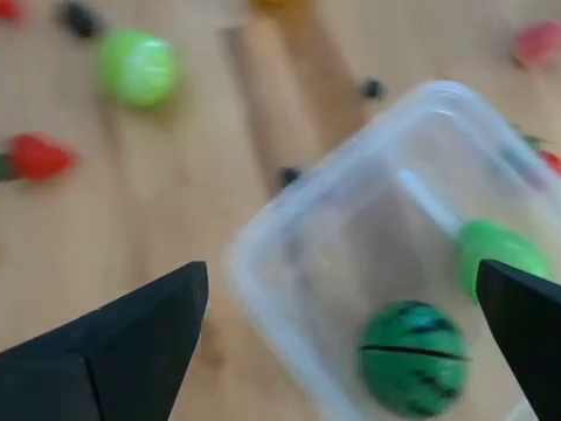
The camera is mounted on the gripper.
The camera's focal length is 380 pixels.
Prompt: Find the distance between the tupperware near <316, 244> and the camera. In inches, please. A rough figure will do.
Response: 10 inches from the camera.

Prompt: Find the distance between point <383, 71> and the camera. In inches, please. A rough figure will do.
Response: 11 inches from the camera.

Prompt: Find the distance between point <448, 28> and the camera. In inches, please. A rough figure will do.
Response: 11 inches from the camera.

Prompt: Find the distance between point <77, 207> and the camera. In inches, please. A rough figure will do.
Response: 11 inches from the camera.

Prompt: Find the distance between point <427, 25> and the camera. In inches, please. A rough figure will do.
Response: 11 inches from the camera.

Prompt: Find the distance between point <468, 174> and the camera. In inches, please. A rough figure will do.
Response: 10 inches from the camera.

